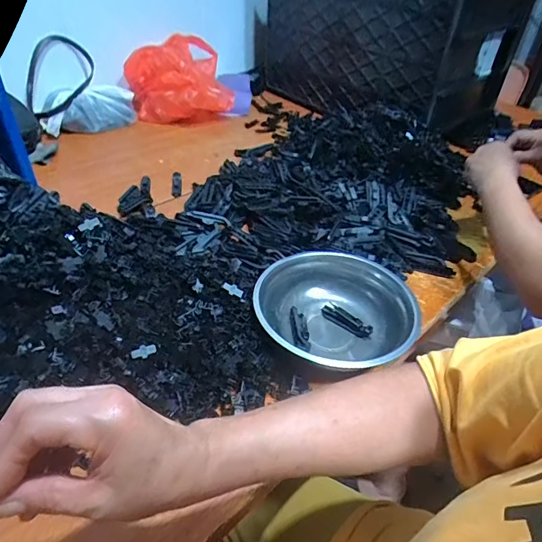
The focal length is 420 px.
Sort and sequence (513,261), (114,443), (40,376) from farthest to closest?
(513,261) → (40,376) → (114,443)

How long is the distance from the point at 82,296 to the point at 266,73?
1.142m

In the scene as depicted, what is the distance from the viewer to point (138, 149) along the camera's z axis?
98.6 centimetres

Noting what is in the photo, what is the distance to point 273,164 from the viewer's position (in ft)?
3.020

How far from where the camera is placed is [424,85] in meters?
1.077

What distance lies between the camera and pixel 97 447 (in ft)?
0.784

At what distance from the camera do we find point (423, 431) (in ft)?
1.043

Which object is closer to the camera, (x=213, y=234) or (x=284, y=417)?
(x=284, y=417)

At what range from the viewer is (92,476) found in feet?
0.799

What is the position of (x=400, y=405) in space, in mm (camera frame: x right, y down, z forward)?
(99, 102, 319)

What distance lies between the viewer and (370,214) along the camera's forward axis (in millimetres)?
737

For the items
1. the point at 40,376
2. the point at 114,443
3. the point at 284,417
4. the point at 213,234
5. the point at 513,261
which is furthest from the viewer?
the point at 213,234

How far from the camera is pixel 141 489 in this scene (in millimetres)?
246

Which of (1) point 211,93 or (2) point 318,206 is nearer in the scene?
(2) point 318,206

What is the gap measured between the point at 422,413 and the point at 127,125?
102.3 cm

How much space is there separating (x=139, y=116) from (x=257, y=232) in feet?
2.127

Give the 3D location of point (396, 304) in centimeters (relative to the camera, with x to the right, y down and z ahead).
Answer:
(16.8, 4.5, 55.8)

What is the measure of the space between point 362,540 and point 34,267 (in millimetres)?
470

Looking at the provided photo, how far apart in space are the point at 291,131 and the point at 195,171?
0.335 m

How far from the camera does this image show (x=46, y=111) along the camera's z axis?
98.4 centimetres

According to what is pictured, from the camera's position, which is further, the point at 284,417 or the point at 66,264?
the point at 66,264

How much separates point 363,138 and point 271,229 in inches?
14.44

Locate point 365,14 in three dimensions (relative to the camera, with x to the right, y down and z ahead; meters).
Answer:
(0.253, -0.688, 1.123)
